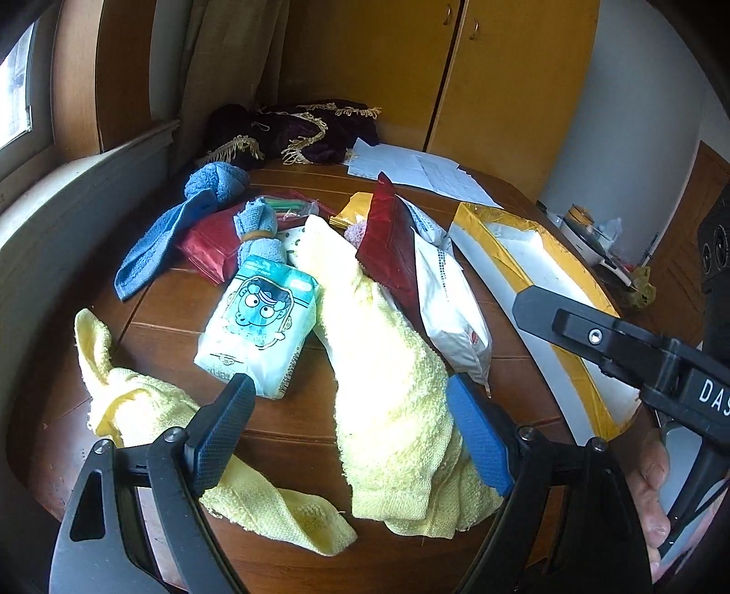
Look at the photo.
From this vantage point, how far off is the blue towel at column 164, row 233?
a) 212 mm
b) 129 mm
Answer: a
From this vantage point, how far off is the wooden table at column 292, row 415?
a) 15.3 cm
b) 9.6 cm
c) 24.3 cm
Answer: a
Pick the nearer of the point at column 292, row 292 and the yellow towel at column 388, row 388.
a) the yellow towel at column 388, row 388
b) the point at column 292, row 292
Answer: a
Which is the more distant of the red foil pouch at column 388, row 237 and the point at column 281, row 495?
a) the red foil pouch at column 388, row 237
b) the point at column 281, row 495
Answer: a
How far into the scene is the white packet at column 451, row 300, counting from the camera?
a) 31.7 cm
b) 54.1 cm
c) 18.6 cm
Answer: c
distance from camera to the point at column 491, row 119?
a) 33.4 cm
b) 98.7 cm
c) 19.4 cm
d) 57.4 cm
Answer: d
